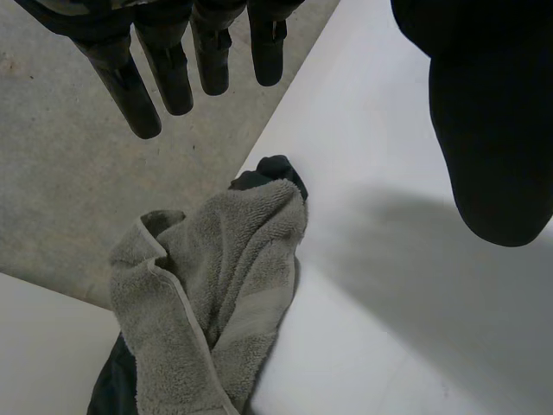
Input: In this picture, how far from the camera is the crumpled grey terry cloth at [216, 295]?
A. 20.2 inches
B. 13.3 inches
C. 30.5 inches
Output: B.
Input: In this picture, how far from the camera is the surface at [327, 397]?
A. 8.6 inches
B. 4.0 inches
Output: A.
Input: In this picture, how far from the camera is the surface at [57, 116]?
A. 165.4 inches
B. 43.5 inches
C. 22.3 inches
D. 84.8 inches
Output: C.
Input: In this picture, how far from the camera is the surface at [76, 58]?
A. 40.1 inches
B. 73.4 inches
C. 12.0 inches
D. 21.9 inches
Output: D.
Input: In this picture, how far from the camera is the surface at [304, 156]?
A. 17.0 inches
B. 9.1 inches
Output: A.
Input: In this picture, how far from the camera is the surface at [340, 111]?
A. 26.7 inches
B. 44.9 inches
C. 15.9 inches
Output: C.
